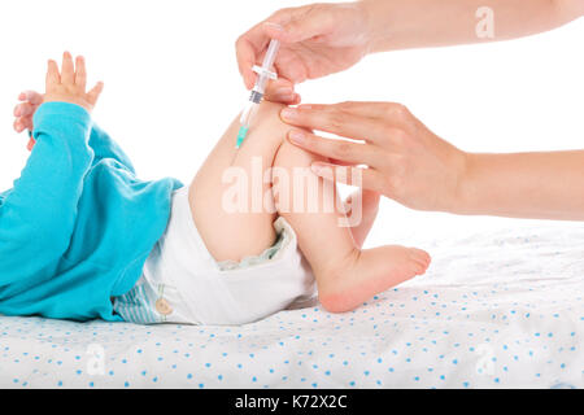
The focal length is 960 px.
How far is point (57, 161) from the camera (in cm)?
94.0
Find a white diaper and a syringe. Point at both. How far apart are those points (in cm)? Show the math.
White diaper: at (213, 280), depth: about 93.2 cm
Syringe: at (257, 90), depth: about 92.6 cm
Difference across the image: about 18.9 cm
Depth difference = 93.2 - 92.6 = 0.6 cm
Straight-line distance = sqrt(difference across the image^2 + depth difference^2) = sqrt(18.9^2 + 0.6^2) = 18.9 cm
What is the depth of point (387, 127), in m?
0.881
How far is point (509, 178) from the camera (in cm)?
85.8
